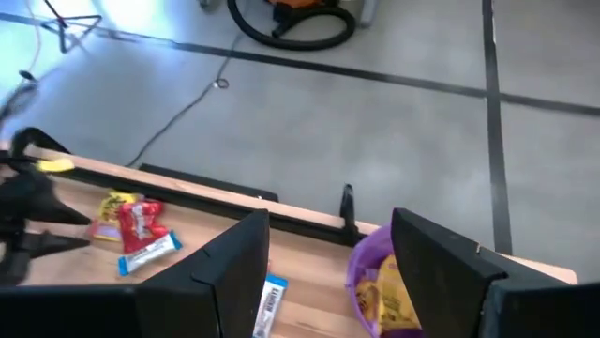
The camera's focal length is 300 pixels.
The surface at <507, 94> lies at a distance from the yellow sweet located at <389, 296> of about 1.9m.
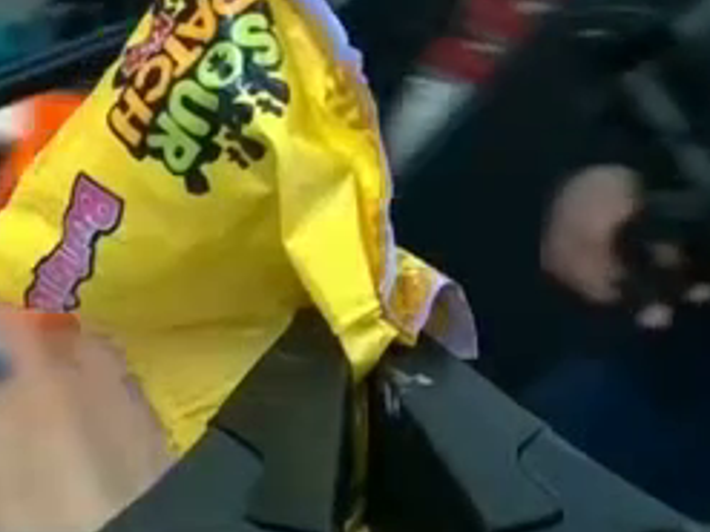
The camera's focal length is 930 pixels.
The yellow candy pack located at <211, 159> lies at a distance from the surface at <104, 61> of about 0.6m.
